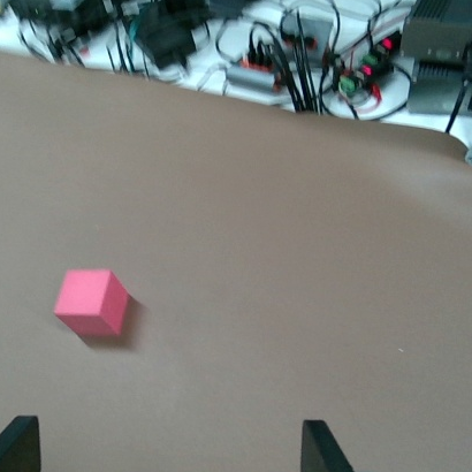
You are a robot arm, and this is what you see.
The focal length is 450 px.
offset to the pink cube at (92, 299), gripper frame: Left 11.2 centimetres, up 0.4 centimetres and forward 34.7 centimetres.
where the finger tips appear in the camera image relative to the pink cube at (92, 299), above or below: Below.
